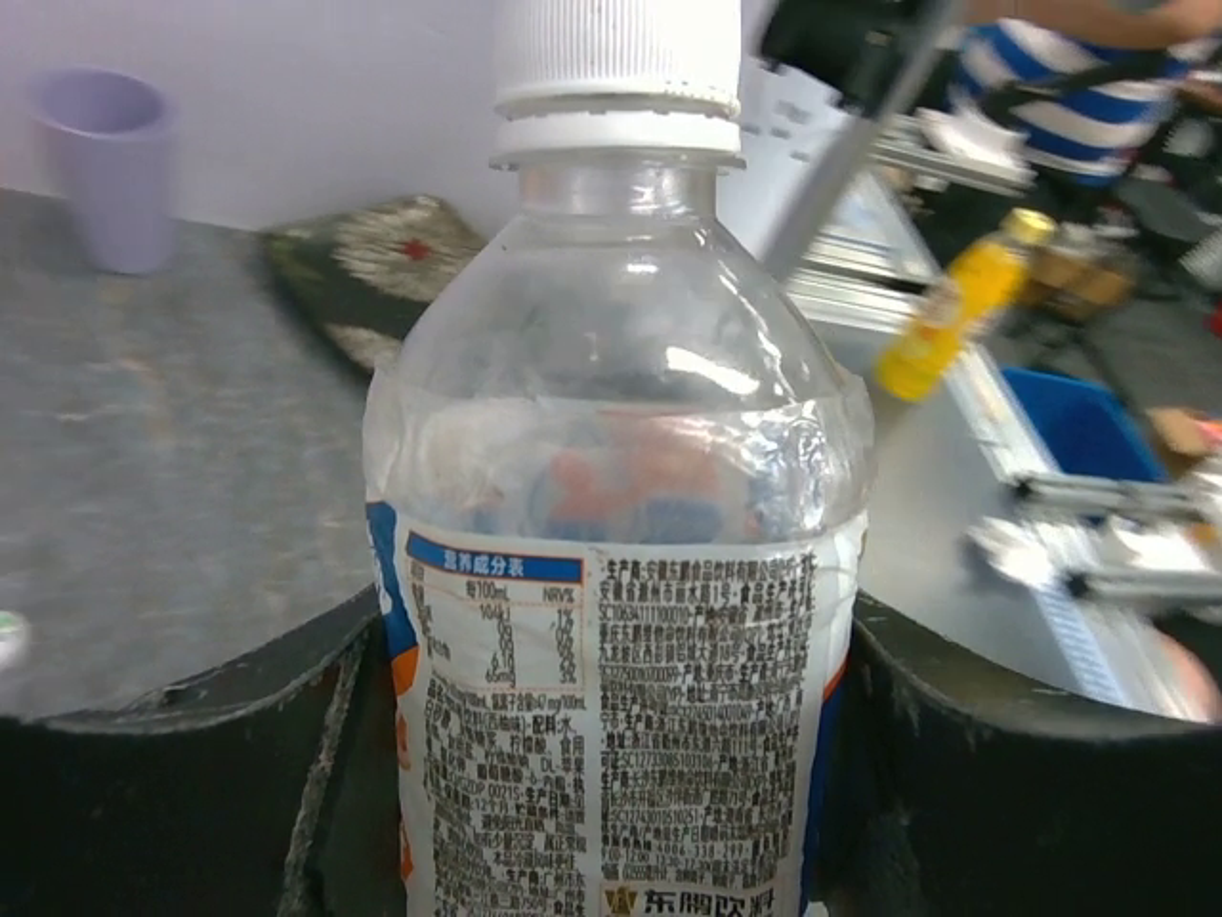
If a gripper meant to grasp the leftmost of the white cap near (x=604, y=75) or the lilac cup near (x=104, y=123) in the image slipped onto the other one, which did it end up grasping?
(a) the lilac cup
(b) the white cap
(b)
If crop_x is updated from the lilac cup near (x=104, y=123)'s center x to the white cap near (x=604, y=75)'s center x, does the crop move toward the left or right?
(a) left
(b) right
(b)
